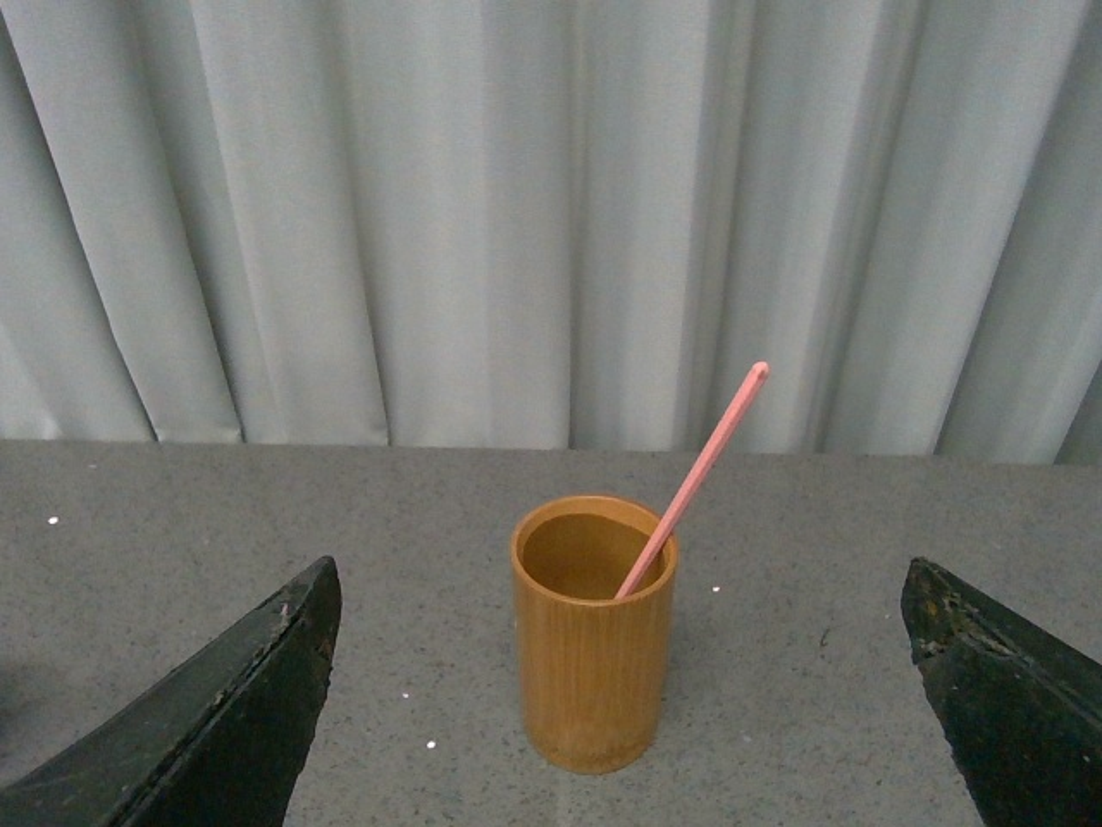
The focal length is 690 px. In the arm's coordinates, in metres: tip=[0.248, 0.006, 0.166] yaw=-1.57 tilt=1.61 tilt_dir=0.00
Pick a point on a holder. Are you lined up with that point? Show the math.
Holder: at (594, 633)
Where the gripper would land if it went straight down: below the picture
Error right in the picture ≈ 0.007 m
Error up in the picture ≈ 0.155 m
Picture right, in the arm's axes = (cos(yaw), sin(yaw)) = (cos(-1.57), sin(-1.57)) = (0.001, -1.000)
Picture up, in the arm's axes = (-sin(yaw), cos(yaw)) = (1.000, 0.001)
Move = error right × picture right + error up × picture up = 0.007 × (0.001, -1.000) + 0.155 × (1.000, 0.001) = (0.155, -0.007) m
New position = tip + move = (0.248, 0.006) + (0.155, -0.007) = (0.403, -0.001) m
Length of the move = √(0.155² + (-0.007)²) = 0.155 m
Lined up (within 0.02 m)? 0.155 ≥ 0.02, so no
